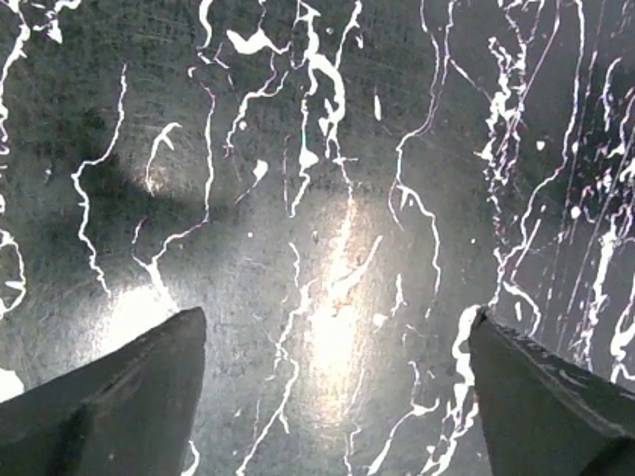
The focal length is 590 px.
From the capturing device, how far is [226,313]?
23.8 centimetres

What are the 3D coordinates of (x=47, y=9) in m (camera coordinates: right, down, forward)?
(-0.086, -0.073, 0.193)

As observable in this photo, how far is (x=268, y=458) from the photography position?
25.8 centimetres

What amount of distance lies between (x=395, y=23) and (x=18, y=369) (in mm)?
199

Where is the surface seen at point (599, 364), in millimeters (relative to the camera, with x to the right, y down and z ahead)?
(176, 79, 357)

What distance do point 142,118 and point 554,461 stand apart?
17.5 cm

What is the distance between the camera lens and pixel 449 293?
0.291 m

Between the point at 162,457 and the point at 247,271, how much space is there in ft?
0.411

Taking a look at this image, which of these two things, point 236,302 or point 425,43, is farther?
point 425,43

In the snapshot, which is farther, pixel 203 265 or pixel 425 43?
pixel 425 43

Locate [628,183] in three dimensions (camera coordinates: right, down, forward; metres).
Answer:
(0.184, -0.032, 0.340)

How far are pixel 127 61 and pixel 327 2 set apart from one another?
82 millimetres

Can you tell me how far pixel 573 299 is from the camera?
0.335 metres

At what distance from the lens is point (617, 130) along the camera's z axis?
0.329 m

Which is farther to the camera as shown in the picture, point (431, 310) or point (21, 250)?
point (431, 310)

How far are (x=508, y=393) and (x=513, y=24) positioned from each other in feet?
0.724

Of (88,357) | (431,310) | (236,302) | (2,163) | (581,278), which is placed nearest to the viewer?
(2,163)

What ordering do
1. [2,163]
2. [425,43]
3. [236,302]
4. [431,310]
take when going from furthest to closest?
[431,310]
[425,43]
[236,302]
[2,163]

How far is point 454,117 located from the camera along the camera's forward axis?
0.899ft

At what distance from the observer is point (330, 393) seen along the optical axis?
0.268 meters

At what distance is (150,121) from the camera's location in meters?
0.213

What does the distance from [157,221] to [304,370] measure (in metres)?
0.093

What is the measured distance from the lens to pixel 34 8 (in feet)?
0.628
